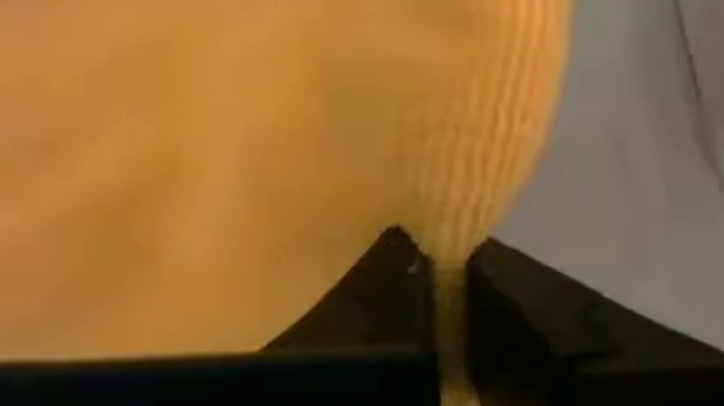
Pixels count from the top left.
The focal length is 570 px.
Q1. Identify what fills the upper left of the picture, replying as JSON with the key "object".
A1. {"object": "yellow-orange fabric"}

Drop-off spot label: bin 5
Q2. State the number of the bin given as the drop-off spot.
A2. The drop-off spot is bin 5.

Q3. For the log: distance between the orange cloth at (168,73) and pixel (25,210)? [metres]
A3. 0.048 m

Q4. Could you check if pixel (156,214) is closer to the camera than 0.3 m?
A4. yes

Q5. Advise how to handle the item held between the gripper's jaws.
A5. Keep a firm grip on its gathered edge and move it slowly so it doesn't slip out or snag.

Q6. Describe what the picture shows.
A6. A close-up, slightly blurry view shows a dark gripper pinching the ribbed edge of a yellow-orange fabric, with a pale grey surface on the right.

